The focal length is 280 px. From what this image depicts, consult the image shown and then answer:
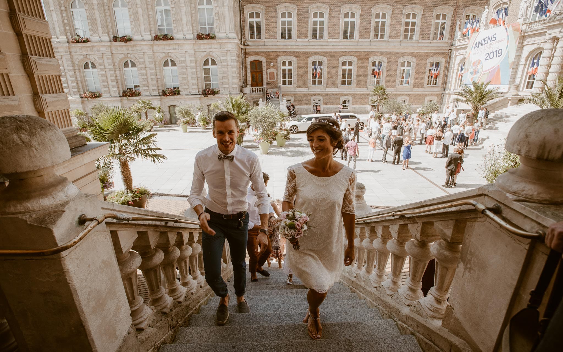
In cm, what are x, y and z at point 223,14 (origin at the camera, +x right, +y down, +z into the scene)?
(-487, -1360, 2323)

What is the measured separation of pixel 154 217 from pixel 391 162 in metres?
12.9

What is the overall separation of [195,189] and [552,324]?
98.2 inches

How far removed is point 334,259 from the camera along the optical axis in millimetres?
2467

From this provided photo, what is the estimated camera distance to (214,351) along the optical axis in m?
1.95

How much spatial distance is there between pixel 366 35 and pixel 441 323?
3043 cm

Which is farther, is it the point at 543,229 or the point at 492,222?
the point at 492,222

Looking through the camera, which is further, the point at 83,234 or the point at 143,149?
the point at 143,149

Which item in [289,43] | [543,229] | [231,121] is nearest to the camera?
[543,229]

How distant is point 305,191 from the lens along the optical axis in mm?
2406

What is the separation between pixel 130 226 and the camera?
181 cm

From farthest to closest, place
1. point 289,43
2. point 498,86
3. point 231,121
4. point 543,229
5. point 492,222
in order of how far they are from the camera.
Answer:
point 289,43 > point 498,86 > point 231,121 > point 492,222 > point 543,229

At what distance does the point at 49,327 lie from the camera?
4.50ft

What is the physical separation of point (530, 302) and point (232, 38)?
26.4 metres

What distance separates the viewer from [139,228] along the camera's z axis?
1918 millimetres

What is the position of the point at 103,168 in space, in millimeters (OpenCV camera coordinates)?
(-4537, -179, 7035)

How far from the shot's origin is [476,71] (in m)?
23.3

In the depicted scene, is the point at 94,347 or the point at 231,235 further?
the point at 231,235

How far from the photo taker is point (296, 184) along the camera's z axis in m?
2.48

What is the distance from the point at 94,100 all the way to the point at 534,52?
3493 cm

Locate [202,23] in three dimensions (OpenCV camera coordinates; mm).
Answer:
(-6887, -13214, 23969)

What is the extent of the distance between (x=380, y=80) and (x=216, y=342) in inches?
1201

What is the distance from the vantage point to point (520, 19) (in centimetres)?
1967
